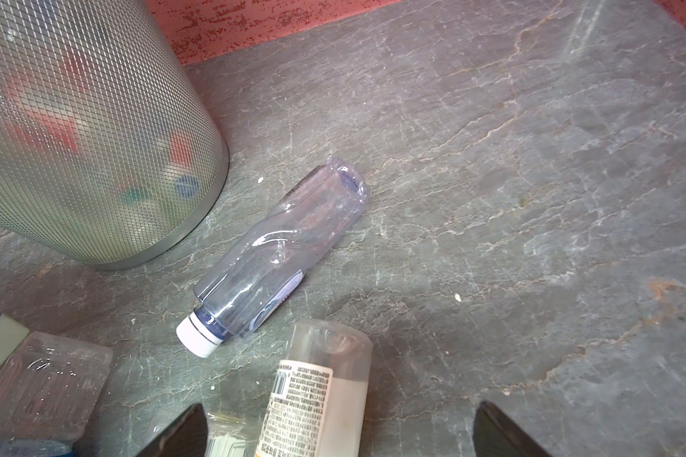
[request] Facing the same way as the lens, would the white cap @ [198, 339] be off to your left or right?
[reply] Left
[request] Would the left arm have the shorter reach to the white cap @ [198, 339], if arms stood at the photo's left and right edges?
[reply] Yes
